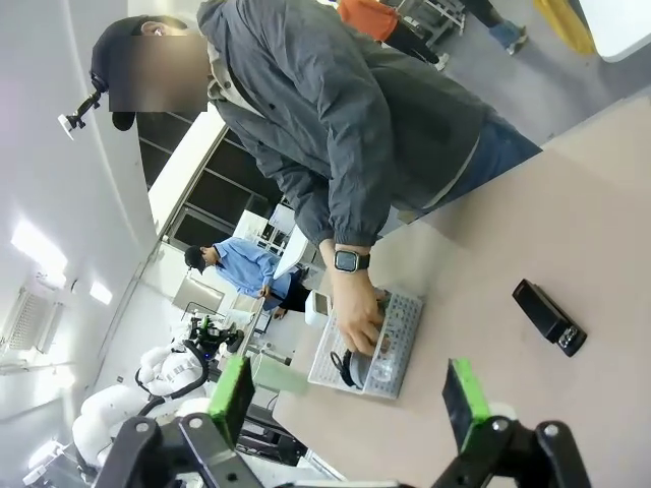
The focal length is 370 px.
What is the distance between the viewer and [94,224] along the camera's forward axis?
141.50 inches

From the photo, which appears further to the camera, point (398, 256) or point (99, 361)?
point (99, 361)

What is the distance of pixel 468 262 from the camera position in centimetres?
65.9

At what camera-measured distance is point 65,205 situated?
276.6cm

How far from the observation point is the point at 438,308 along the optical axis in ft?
2.305

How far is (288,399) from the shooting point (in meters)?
1.238

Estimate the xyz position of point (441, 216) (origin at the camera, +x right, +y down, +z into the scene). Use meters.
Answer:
(0.290, -0.092, 0.840)

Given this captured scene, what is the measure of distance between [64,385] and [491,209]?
545.1 cm

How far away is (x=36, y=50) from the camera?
146.1 centimetres

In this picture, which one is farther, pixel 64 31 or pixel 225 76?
pixel 64 31

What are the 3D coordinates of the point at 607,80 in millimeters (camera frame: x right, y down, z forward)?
(1336, -806, 1200)

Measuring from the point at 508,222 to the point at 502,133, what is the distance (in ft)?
0.691

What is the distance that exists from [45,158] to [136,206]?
2.833 m

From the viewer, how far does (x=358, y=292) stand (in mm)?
622

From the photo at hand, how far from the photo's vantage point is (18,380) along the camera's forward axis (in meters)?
2.668

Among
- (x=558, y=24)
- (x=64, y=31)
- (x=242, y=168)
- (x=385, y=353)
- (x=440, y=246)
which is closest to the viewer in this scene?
(x=385, y=353)

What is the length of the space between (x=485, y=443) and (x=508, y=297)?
482 mm
